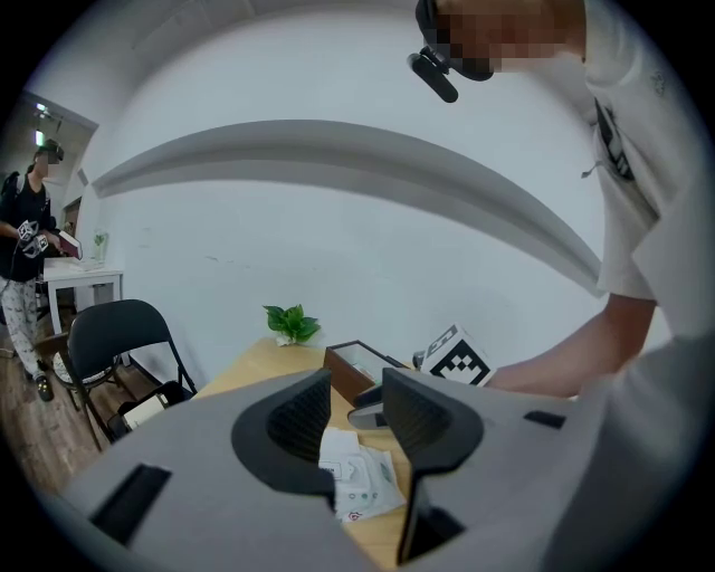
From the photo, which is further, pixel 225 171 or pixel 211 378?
pixel 211 378

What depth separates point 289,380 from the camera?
8.9 cm

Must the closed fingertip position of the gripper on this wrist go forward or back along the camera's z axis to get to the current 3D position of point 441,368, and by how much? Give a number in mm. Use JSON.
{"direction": "forward", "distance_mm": 50}

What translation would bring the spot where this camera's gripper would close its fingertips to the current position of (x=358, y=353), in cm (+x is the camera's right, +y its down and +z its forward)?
(-0.7, 16.9, 41.3)

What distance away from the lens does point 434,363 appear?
0.165m

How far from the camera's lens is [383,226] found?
1.929 feet

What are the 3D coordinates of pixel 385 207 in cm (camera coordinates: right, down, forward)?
(10.4, -28.7, 58.1)

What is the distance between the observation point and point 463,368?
0.155 meters

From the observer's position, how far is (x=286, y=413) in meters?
0.065

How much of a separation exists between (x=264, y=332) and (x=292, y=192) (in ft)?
1.861

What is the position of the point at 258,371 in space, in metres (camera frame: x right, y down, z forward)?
(-0.281, 0.245, 0.408)

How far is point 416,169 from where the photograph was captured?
559mm

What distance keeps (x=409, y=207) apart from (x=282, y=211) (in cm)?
48.2

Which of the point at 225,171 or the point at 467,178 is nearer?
the point at 467,178

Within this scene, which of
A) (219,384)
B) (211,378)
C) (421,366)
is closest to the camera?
(421,366)

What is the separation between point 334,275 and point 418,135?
1.776 feet

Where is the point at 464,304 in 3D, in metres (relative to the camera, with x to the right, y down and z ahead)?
(0.431, 0.078, 0.615)

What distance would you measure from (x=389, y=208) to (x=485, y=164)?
14.54 inches

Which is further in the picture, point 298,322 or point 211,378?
point 211,378

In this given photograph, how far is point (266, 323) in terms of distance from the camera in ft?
2.041

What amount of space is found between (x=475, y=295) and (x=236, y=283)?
3.235 ft

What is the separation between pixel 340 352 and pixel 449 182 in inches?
29.46

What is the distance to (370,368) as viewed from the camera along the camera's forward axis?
1.596ft

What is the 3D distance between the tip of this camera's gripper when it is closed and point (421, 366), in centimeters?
9.8

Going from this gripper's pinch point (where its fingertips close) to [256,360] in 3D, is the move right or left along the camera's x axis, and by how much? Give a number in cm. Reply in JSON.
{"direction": "left", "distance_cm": 32.3}

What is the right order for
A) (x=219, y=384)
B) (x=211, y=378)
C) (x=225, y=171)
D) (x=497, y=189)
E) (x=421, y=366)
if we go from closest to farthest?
1. (x=421, y=366)
2. (x=219, y=384)
3. (x=497, y=189)
4. (x=225, y=171)
5. (x=211, y=378)

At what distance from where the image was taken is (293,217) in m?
0.586
